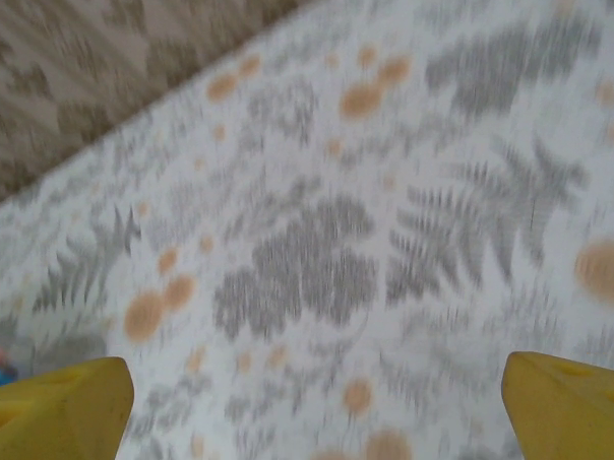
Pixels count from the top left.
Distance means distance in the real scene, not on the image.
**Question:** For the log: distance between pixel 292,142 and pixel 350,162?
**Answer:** ~0.068 m.

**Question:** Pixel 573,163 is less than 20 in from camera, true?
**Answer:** Yes.

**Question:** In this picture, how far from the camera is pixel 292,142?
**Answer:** ~0.378 m.

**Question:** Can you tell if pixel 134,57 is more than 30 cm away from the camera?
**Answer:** Yes.

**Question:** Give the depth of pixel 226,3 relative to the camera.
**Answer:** ~0.437 m.

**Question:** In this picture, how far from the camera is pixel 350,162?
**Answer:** ~0.341 m.

